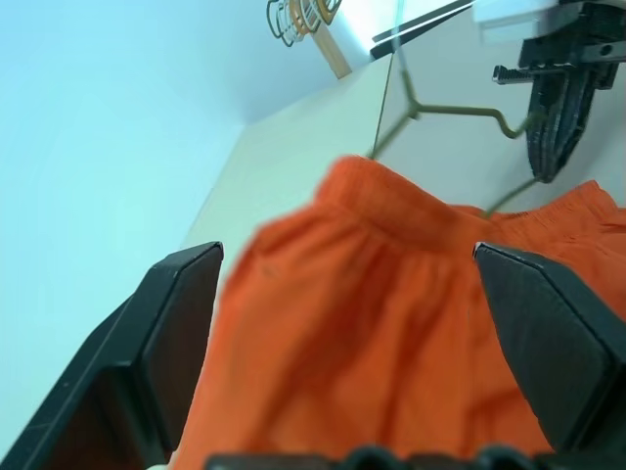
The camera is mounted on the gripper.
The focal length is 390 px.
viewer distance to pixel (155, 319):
65 mm
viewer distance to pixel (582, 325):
65 mm
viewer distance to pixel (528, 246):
264 mm
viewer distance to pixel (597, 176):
298 mm
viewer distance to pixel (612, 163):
296 mm
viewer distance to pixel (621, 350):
60 mm
